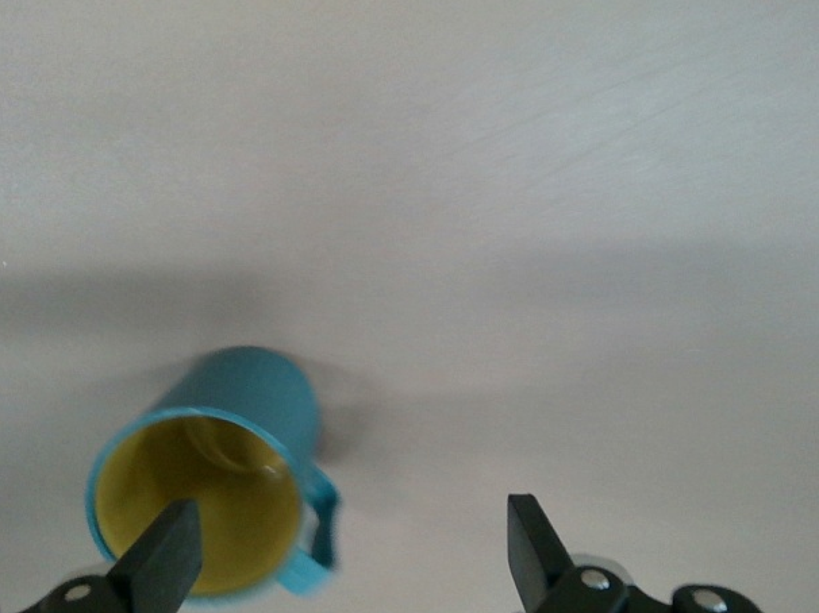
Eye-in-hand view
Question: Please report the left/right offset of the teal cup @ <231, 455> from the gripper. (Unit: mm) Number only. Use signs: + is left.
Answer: +77

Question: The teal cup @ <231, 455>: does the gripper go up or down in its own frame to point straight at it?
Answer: down

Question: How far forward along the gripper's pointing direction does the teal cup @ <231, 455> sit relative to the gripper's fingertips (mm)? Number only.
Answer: 128

